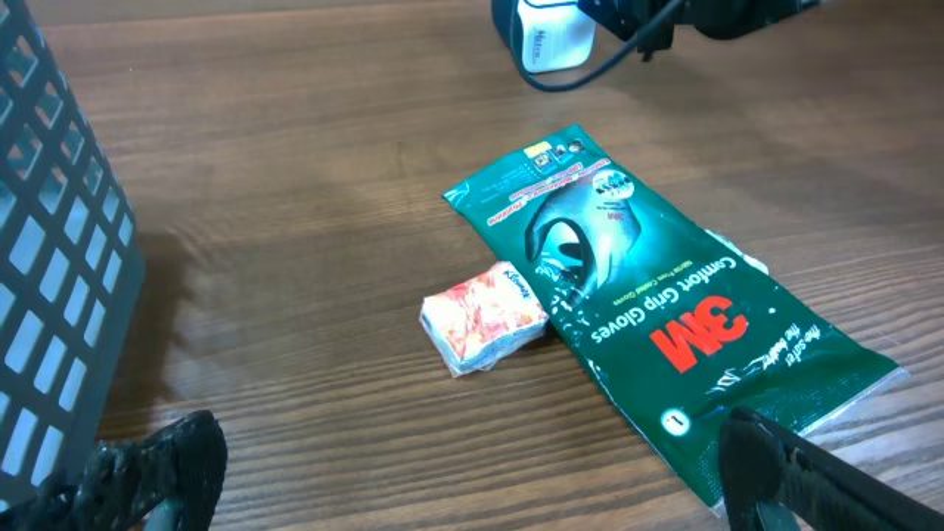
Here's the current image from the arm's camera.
1. How wide is the package at (483, 317) where the fingers would close on it? I need it in centimeters.
7.2
2. Find the distance between the package at (483, 317) and the camera. I need it in centimeters.
30.6
